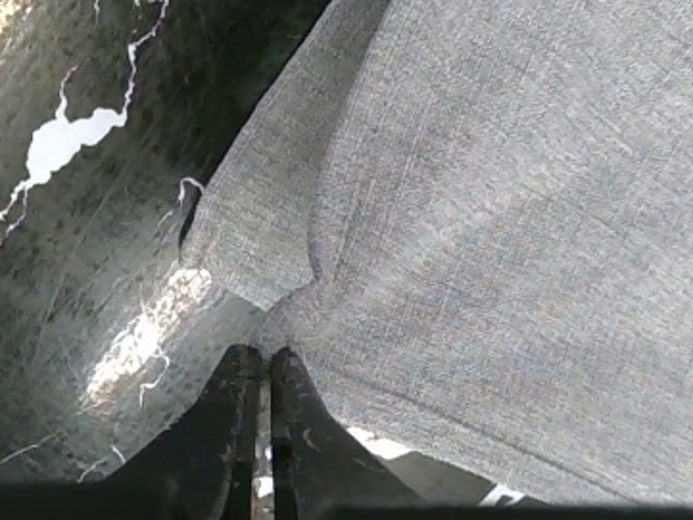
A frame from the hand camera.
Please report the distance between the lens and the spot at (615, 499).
242 millimeters
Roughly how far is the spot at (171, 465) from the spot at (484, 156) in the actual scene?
130 millimeters
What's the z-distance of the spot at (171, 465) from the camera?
84 millimeters
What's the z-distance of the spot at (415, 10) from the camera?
177 millimeters
